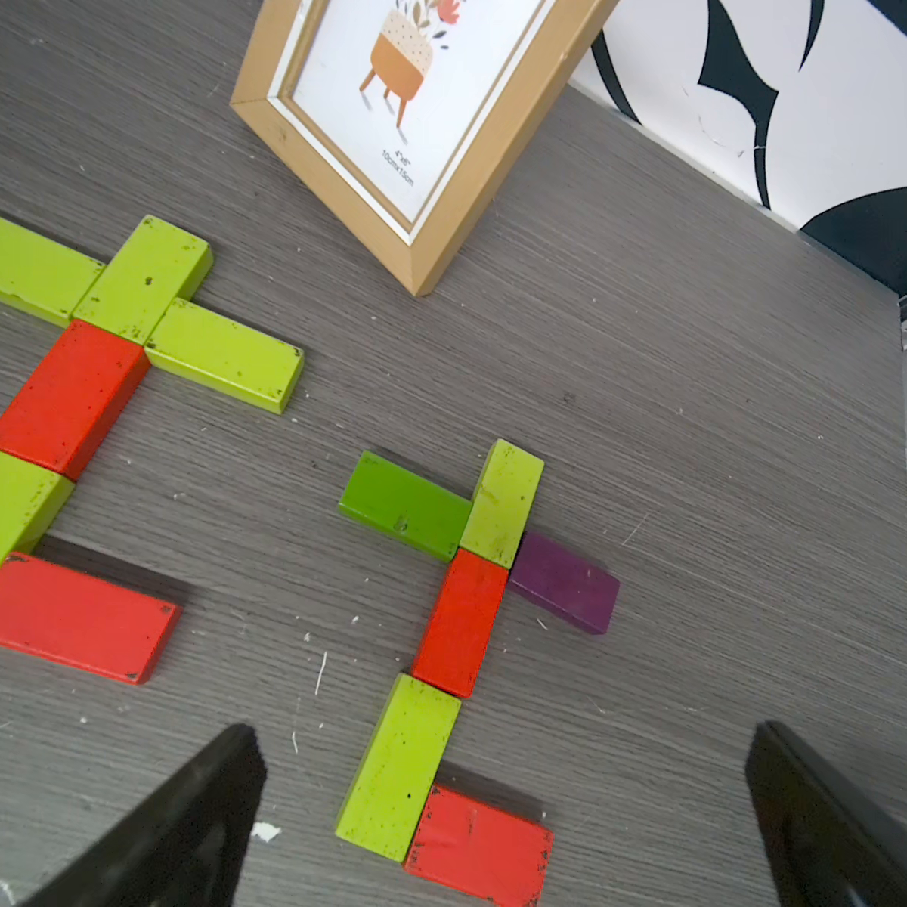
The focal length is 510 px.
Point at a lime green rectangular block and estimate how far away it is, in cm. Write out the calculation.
Pixel: (387, 795)
Edges: (366, 753), (432, 781)
Size in pixels = sqrt((432 - 366)**2 + (781 - 753)**2) = 72 px
True size ~ 3.0 cm
Depth = focal length * true size / size in pixels = 510 * 3.0 / 72 = 21.2 cm
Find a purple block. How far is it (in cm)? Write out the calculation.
Pixel: (564, 583)
Edges: (515, 556), (612, 610)
Size in pixels = sqrt((612 - 515)**2 + (610 - 556)**2) = 111 px
True size ~ 5.9 cm
Depth = focal length * true size / size in pixels = 510 * 5.9 / 111 = 27.1 cm
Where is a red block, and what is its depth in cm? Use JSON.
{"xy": [50, 612], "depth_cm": 18.8}
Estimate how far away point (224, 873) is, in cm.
8.2
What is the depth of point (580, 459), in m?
0.301
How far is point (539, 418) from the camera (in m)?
0.300
